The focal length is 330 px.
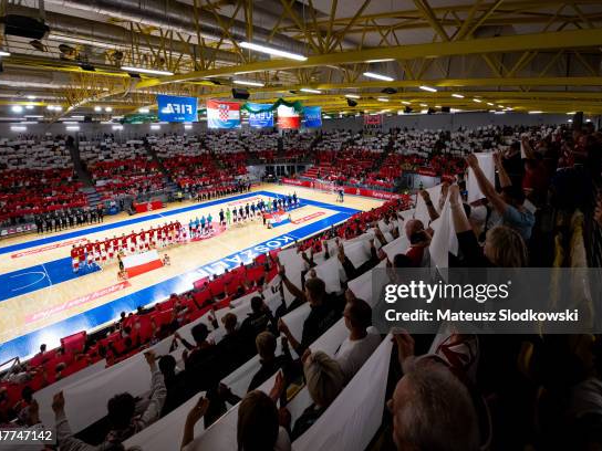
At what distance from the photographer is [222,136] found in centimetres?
4195

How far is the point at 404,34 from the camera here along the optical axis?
970 centimetres

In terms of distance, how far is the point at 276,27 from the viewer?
24.2 ft

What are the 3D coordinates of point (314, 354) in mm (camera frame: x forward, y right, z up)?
(2420, 105, -943)

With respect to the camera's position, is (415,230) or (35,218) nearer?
(415,230)

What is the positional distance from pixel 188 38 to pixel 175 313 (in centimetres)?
837

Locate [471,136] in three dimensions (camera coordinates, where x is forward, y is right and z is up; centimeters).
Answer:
(3269, 1719, 894)

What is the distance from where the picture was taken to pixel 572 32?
4271mm

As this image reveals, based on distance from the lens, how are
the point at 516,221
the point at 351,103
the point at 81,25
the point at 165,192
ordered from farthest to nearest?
the point at 165,192 → the point at 351,103 → the point at 81,25 → the point at 516,221

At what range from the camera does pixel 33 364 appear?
7.74 m

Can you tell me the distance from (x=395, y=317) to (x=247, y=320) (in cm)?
240

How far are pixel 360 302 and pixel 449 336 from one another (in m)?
0.76

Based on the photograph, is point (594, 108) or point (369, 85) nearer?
point (369, 85)

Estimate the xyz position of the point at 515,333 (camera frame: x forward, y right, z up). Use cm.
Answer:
(208, 137, -69)

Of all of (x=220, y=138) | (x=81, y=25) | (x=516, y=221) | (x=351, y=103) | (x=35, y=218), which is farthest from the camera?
(x=220, y=138)

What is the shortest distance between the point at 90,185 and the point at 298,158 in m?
21.9

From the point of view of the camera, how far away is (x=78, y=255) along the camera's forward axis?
50.0 ft

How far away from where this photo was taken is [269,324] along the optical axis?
4.78 meters

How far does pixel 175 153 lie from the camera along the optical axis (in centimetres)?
3667

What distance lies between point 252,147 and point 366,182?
1830 centimetres

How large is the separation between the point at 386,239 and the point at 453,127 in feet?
112

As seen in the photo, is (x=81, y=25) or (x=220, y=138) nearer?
(x=81, y=25)

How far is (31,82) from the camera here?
14.5 m
